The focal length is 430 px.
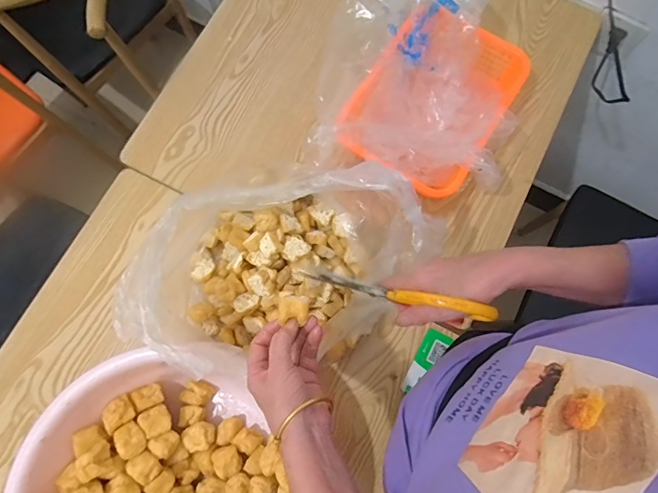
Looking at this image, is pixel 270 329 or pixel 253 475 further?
pixel 253 475

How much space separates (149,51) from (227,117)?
116.3 centimetres

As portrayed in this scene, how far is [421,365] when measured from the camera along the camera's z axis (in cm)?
58.7

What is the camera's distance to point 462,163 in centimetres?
55.8

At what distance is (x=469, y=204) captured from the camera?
24.88 inches

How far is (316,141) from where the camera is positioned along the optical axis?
0.536 m

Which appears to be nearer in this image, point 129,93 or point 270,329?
point 270,329

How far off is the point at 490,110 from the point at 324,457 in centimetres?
48.6

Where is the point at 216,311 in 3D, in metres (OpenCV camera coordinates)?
(-0.156, 0.092, 0.609)

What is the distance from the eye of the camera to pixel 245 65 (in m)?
0.714

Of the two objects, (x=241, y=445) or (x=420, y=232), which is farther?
(x=241, y=445)

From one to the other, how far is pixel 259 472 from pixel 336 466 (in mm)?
212

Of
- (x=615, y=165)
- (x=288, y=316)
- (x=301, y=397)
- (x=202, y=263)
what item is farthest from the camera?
(x=615, y=165)

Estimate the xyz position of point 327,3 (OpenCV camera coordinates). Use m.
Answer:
(-0.001, -0.414, 0.728)

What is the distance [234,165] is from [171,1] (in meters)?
0.745

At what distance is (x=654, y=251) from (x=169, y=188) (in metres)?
0.633

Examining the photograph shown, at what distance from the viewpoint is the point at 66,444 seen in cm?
52.4

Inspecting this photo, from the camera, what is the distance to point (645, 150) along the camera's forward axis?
869 mm

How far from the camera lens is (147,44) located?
160.5 cm

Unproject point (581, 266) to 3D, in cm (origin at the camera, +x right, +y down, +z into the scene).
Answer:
(22.5, 1.8, 36.4)

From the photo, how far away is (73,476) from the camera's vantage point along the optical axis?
1.716 feet

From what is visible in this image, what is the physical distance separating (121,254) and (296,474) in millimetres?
459

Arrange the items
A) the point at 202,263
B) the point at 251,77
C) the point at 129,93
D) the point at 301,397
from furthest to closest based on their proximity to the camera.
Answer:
the point at 129,93 > the point at 251,77 > the point at 202,263 > the point at 301,397
